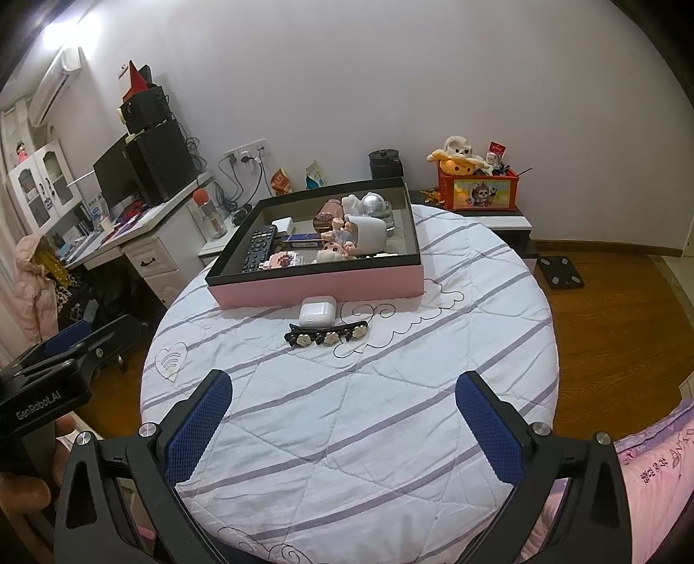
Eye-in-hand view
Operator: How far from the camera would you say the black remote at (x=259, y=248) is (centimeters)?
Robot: 39.8 centimeters
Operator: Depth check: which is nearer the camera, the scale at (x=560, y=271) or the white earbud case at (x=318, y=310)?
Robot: the white earbud case
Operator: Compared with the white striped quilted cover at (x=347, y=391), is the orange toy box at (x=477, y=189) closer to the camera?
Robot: no
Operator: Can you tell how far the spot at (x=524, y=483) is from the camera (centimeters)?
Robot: 4.3 centimeters
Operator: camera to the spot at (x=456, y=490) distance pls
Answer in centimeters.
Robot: 15.1 centimeters
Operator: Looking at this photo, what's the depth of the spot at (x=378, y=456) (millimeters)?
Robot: 188 millimeters
